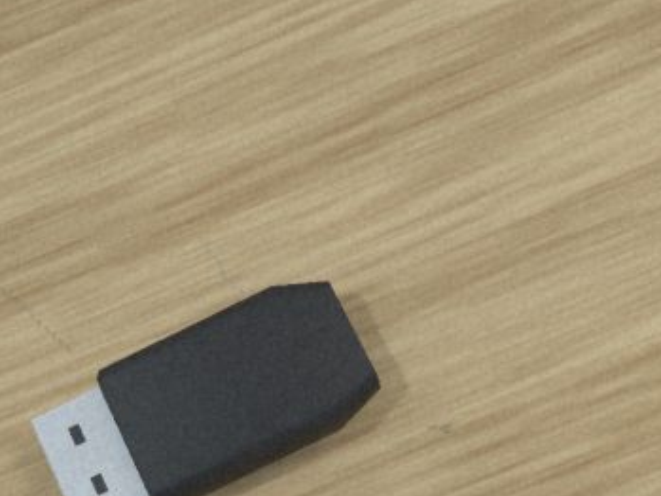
range point column 648, row 63 to the plug at column 209, row 406 (metres): 0.066
point column 345, row 103 depth estimate (metres): 0.180
camera range to the plug at column 209, row 406 (metres): 0.162
point column 258, row 214 depth (from camera) (metres): 0.177
spatial distance point column 345, row 103 to point column 343, row 167 (metres): 0.008
